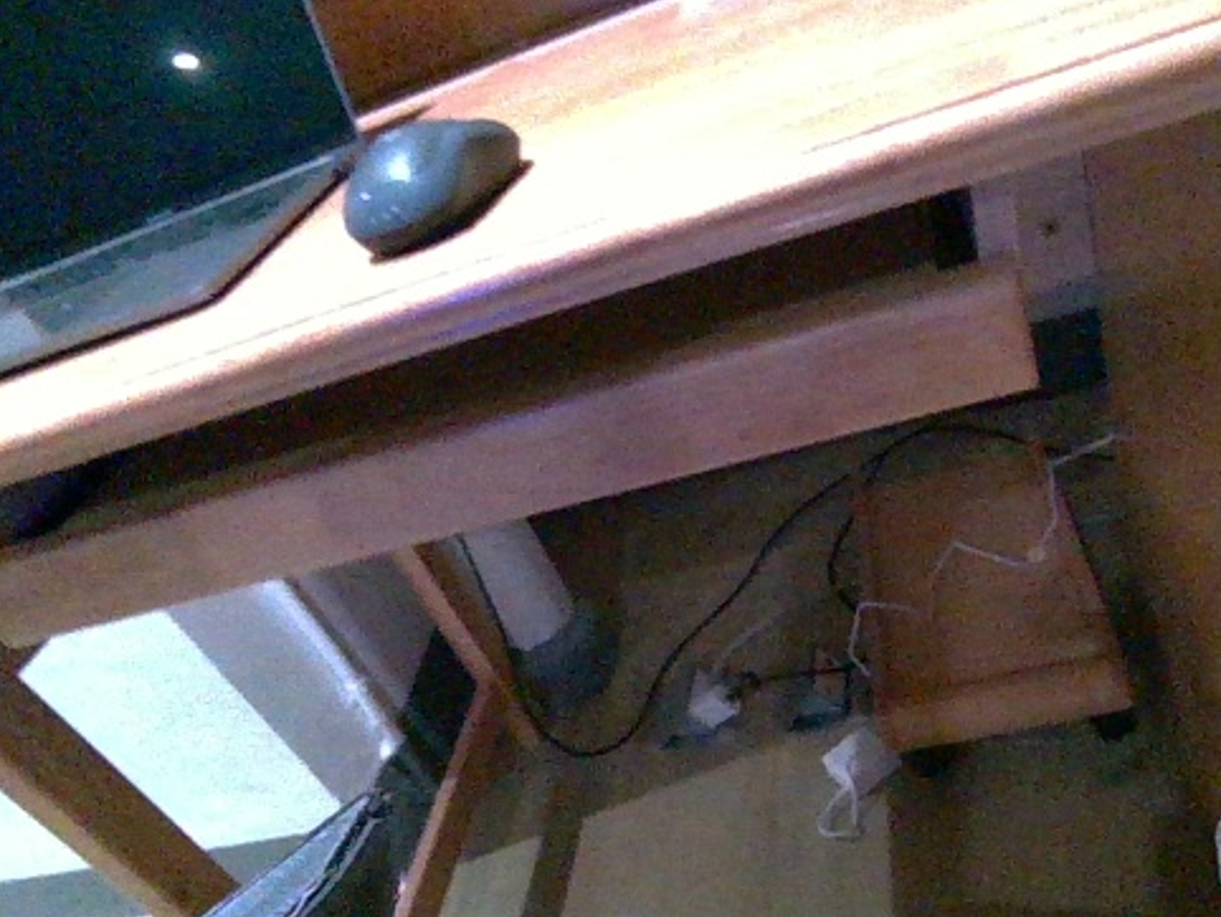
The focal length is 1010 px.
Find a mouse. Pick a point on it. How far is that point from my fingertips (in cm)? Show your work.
Where the fingertips would meet: pixel (799, 831), depth ≈ 10.0 cm
Mouse: pixel (429, 173), depth ≈ 40.0 cm
Forward = object depth − fingertip depth = 40.0 − 10.0 = 30.0 cm
Right of the fingertips ≈ -12.4 cm
Down from the fingertips ≈ -19.5 cm
Distance = √(forward² + right² + down²) = √(30.0² + (-12.4)² + (-19.5)²) = 37.9 cm
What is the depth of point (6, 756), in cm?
57.9
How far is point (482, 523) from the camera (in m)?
0.437
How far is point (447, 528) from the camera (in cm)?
44.1
